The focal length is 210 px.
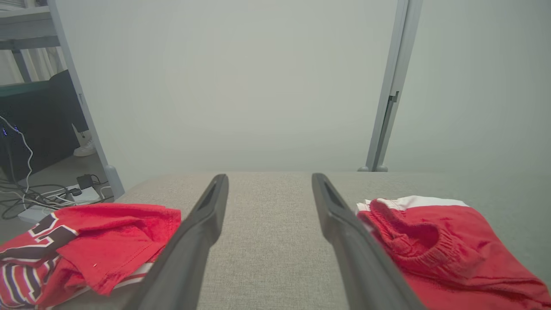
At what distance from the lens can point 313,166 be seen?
2.570ft

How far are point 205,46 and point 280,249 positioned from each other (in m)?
0.610

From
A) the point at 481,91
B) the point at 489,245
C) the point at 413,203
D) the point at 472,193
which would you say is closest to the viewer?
the point at 489,245

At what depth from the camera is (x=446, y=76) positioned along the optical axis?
0.636 meters

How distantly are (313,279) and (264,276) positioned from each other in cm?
5.4

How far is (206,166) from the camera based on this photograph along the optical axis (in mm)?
796

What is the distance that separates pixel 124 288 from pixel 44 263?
0.080 meters

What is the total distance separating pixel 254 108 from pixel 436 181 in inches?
20.86

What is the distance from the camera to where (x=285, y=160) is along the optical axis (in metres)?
0.776

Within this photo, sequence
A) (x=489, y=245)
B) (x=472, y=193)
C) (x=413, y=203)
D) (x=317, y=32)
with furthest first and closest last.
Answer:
(x=317, y=32), (x=472, y=193), (x=413, y=203), (x=489, y=245)

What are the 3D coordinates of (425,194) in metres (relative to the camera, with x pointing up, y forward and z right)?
(-0.053, 0.376, 0.272)

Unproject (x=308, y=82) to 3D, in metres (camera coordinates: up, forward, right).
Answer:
(0.259, 0.653, 0.105)

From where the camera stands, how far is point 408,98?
2.207 ft

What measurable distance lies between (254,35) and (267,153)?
1.214ft

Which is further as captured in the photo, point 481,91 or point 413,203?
point 481,91

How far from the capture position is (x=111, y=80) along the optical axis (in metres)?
0.658

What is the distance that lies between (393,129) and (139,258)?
2.560ft

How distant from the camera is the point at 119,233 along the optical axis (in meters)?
0.249

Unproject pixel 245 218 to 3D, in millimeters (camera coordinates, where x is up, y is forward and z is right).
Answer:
(-81, 326, -45)

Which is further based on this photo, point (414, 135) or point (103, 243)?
point (414, 135)

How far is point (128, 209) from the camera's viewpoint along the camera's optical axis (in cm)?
28.3

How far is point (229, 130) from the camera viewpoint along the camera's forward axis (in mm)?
730

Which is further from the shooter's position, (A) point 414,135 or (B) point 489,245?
(A) point 414,135
